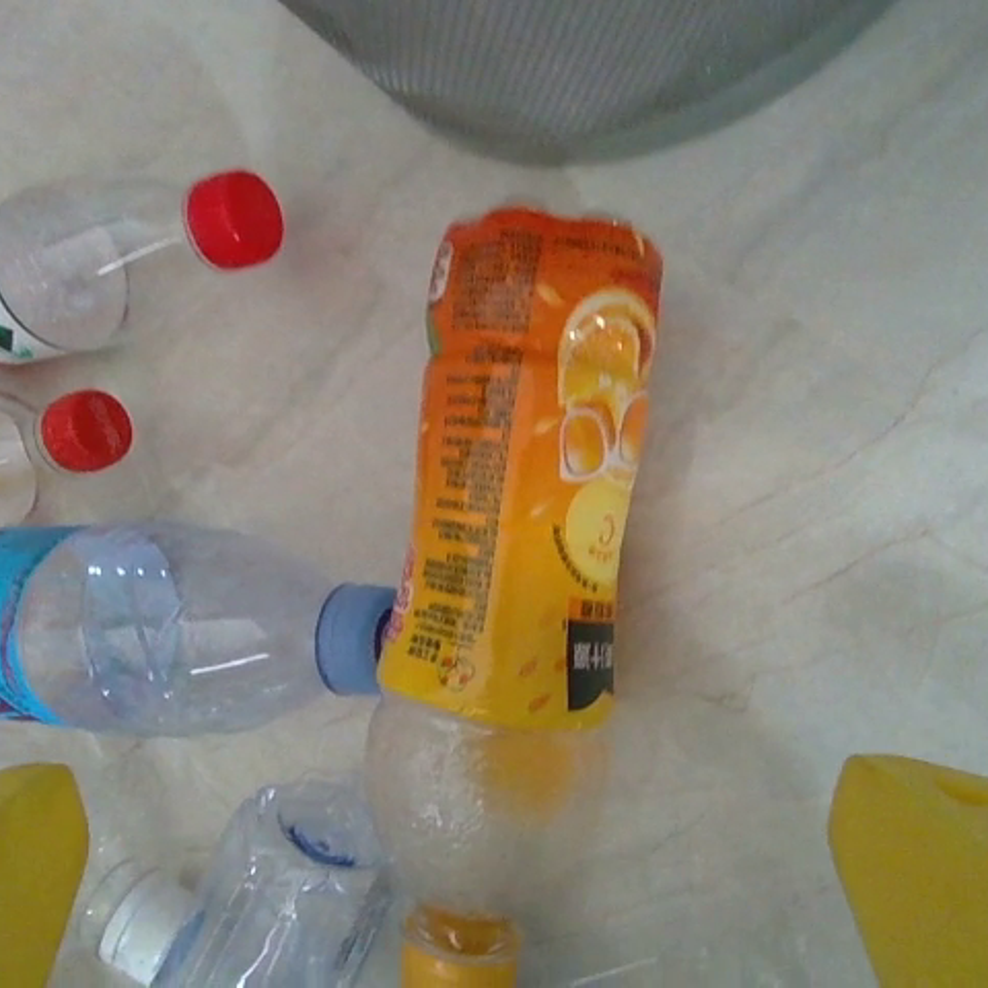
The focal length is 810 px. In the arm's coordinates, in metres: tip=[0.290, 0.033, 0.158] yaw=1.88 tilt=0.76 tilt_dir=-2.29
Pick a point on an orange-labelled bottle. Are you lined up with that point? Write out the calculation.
Orange-labelled bottle: at (523, 515)
Going straight down, the gripper lands at: (691, 704)
Error right in the image ≈ -0.025 m
Error up in the image ≈ 0.047 m
Image right, in the arm's axes = (cos(yaw), sin(yaw)) = (cos(1.88), sin(1.88)) = (-0.304, 0.953)
Image up, in the arm's axes = (-sin(yaw), cos(yaw)) = (-0.953, -0.304)
Move = error right × image right + error up × image up = -0.025 × (-0.304, 0.953) + 0.047 × (-0.953, -0.304) = (-0.037, -0.038) m
Goal = tip + move = (0.290, 0.033) + (-0.037, -0.038) = (0.253, -0.005) m
Length of the move = √((-0.037)² + (-0.038)²) = 0.053 m
Lined up (within 0.02 m)? 0.053 ≥ 0.02, so no
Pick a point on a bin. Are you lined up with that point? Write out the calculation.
Bin: at (575, 73)
Going straight down, the gripper lands at: (691, 704)
Error right in the image ≈ -0.009 m
Error up in the image ≈ 0.159 m
Image right, in the arm's axes = (cos(yaw), sin(yaw)) = (cos(1.88), sin(1.88)) = (-0.304, 0.953)
Image up, in the arm's axes = (-sin(yaw), cos(yaw)) = (-0.953, -0.304)
Move = error right × image right + error up × image up = -0.009 × (-0.304, 0.953) + 0.159 × (-0.953, -0.304) = (-0.149, -0.057) m
Goal = tip + move = (0.290, 0.033) + (-0.149, -0.057) = (0.141, -0.024) m
Length of the move = √((-0.149)² + (-0.057)²) = 0.160 m
Lined up (within 0.02 m)? 0.160 ≥ 0.02, so no
